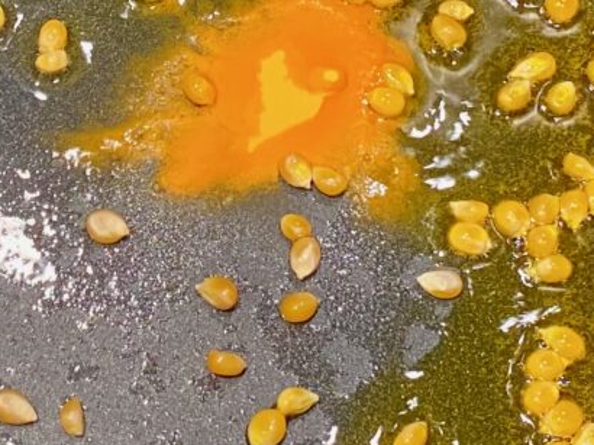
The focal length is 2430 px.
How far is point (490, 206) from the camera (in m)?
0.464
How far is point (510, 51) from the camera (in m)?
0.479
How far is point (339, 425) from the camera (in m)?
0.447
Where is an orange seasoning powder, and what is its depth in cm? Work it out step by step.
Location: (267, 94)
Opposite edges: (80, 147), (406, 52)
Size in the image = √((406 − 80)² + (147 − 52)²) = 340 px
Actual size ≈ 6.6 cm
Depth = focal length × actual size / size in the image = 2430 × 6.6 / 340 = 47.2 cm
